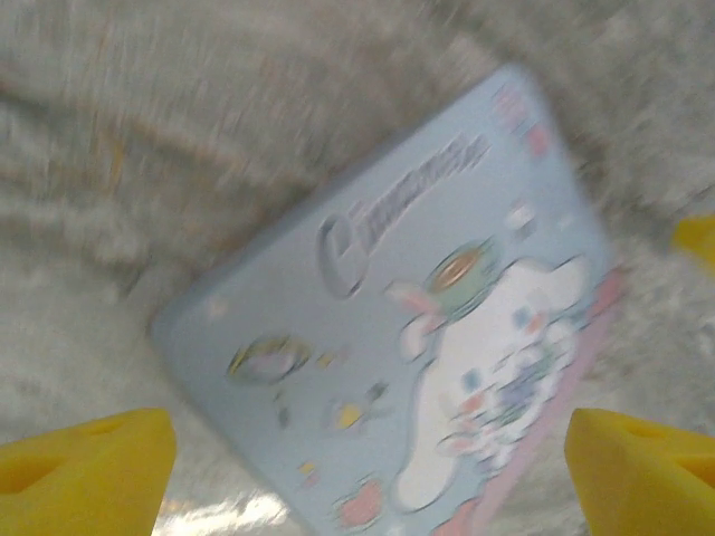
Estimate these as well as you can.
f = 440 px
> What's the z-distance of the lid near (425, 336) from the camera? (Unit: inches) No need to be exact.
6
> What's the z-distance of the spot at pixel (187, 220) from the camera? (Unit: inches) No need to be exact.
7
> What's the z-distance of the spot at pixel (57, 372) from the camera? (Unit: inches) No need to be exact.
6
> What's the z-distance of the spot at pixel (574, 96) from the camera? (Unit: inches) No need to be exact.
13
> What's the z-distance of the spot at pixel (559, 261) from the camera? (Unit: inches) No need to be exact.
7
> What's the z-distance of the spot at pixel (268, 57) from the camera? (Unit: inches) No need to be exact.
8
